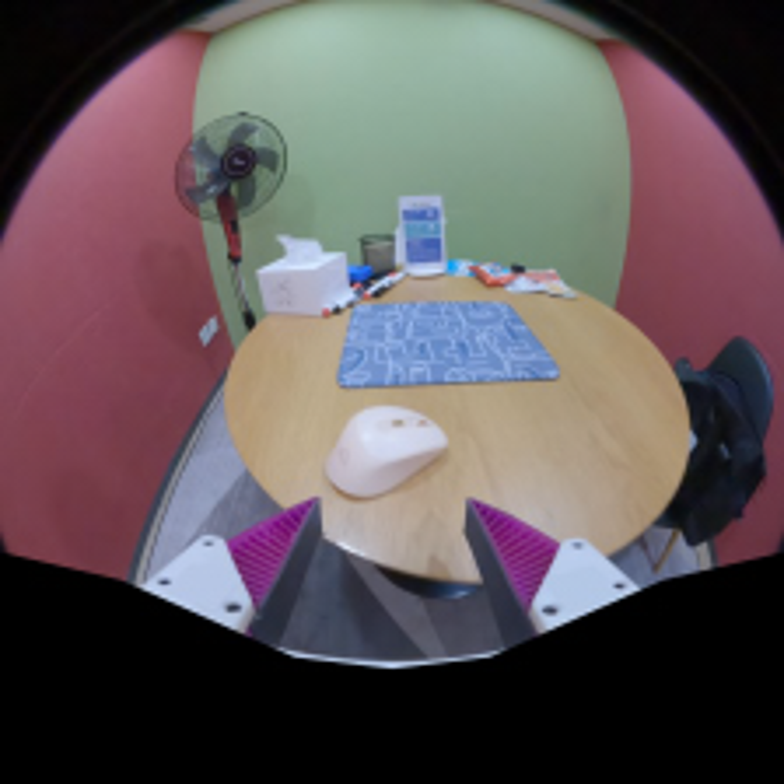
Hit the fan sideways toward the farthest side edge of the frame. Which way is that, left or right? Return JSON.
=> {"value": "right"}
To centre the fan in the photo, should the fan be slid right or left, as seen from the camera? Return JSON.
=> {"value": "right"}
